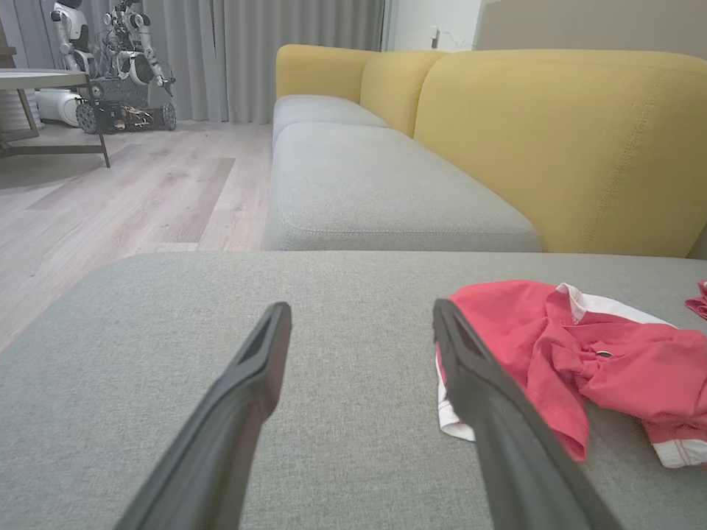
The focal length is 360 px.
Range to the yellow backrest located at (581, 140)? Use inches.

That's 27.9 inches.

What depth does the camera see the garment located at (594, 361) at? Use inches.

10.1 inches.

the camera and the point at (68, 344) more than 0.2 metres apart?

yes

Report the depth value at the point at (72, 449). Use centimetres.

22.7 centimetres, roughly.

